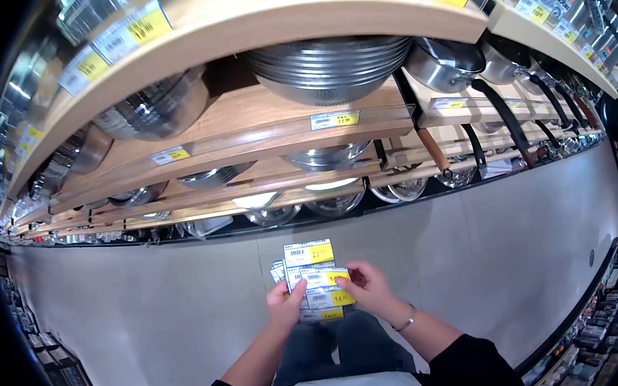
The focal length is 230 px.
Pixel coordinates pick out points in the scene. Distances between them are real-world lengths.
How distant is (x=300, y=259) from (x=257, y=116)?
0.826 feet

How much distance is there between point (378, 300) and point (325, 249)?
0.394ft

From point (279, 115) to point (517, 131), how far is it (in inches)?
15.15

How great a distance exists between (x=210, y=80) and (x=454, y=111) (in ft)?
1.552

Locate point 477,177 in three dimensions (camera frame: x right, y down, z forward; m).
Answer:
(1.031, -0.085, 1.100)

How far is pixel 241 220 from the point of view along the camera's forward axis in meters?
1.033

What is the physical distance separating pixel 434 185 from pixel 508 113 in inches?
39.38

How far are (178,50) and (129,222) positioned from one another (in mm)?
1016

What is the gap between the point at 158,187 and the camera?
1.888ft

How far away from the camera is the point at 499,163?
0.948 m

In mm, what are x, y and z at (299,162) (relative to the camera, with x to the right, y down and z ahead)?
(-23, -74, 550)

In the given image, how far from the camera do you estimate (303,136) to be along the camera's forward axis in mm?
359

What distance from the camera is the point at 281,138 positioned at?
0.360m

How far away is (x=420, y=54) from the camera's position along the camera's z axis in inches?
12.13

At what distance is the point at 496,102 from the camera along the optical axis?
0.224m

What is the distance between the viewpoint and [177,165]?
360mm

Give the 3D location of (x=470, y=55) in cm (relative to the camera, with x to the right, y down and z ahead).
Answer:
(32.4, -28.1, 30.4)

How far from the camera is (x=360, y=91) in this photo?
318 millimetres
